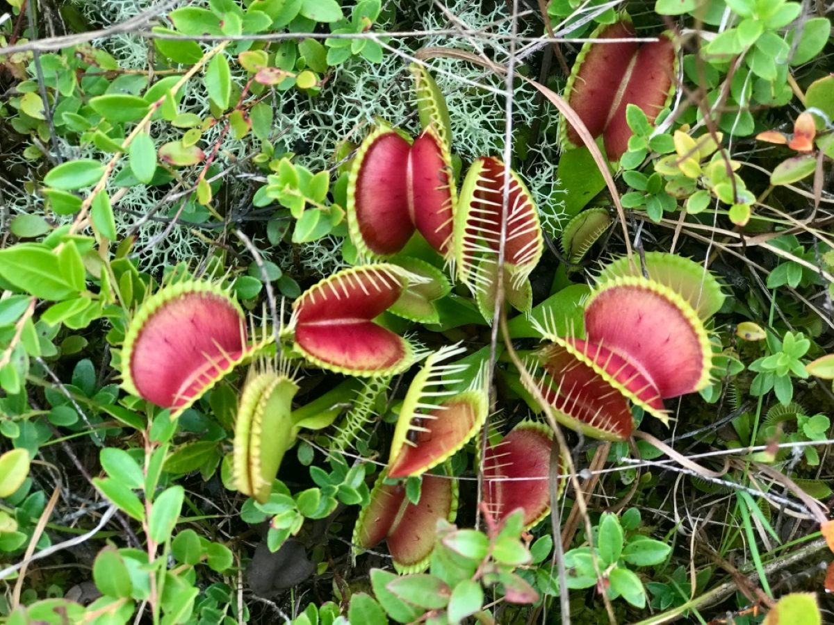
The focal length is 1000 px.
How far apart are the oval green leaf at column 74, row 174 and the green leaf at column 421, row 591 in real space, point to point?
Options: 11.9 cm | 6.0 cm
11.9 cm
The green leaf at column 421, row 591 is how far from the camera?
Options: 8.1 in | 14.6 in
8.1 in
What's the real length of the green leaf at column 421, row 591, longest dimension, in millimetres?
13 mm
